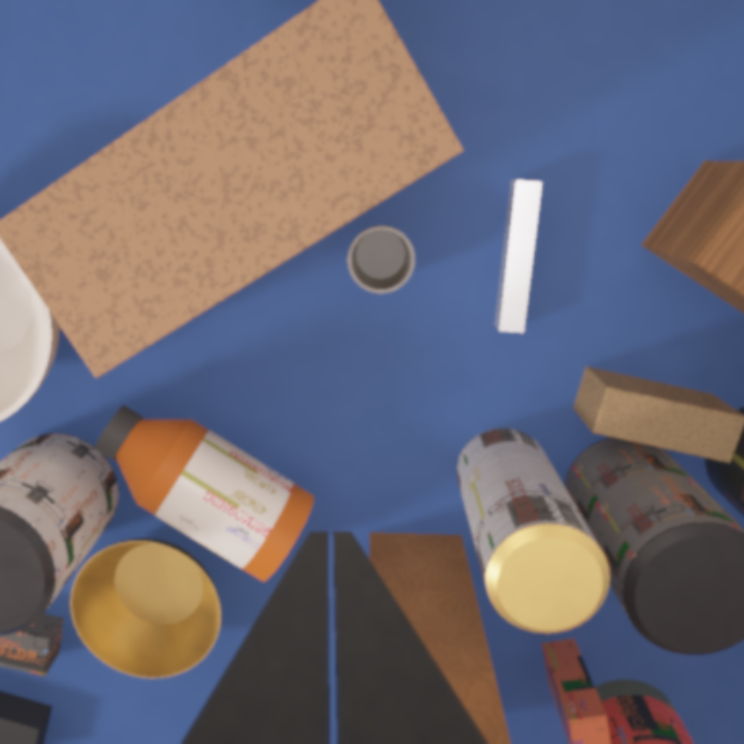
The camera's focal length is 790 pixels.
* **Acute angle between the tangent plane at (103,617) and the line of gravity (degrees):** 31
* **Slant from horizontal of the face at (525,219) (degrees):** 0
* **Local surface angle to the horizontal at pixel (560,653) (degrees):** 90
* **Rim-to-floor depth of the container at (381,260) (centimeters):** 2.6
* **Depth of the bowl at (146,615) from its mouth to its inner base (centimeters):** 3.1
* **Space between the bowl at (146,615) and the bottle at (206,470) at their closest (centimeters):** 1.3
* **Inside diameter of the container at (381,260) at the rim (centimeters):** 3.2
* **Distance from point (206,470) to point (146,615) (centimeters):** 14.1
